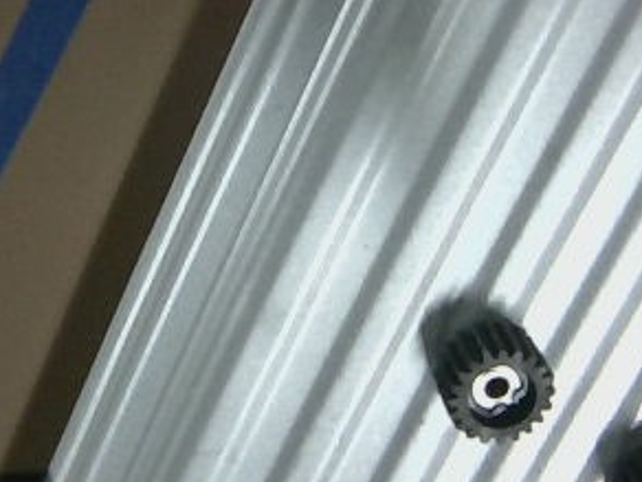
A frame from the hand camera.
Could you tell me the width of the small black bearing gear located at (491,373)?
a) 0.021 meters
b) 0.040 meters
a
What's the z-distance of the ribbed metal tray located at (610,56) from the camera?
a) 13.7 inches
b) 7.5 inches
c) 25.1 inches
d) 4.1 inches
b
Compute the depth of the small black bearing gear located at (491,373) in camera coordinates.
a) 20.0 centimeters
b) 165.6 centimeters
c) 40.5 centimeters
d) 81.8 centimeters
a
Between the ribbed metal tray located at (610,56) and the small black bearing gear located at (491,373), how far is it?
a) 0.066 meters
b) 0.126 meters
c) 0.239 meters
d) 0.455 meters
a
